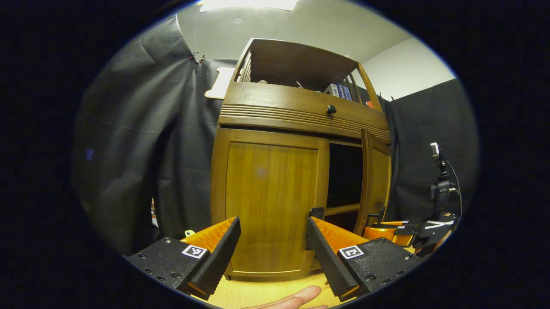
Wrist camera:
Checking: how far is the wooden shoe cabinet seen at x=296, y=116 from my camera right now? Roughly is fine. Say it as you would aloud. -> Twenty-nine centimetres.
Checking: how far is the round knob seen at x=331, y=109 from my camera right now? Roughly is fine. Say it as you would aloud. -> Twenty-nine centimetres.
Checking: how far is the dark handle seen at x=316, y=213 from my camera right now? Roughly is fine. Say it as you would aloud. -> Twenty-five centimetres.
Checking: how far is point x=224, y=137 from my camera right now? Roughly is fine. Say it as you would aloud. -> Twenty-six centimetres.
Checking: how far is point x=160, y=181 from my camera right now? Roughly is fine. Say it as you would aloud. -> Forty-two centimetres.
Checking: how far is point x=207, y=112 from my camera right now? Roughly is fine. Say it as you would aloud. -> Fifty-eight centimetres.
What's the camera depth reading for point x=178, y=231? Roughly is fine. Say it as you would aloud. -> Forty-three centimetres.
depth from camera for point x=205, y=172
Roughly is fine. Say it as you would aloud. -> Fifty-five centimetres.
